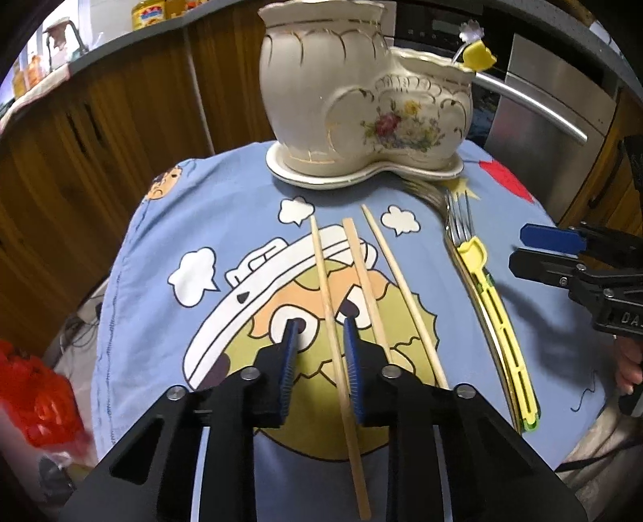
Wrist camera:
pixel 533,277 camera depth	10.7cm.
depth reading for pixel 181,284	14.6cm.
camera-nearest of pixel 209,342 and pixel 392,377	Pixel 392,377.
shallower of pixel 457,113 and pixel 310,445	Pixel 310,445.
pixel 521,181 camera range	31.2cm.
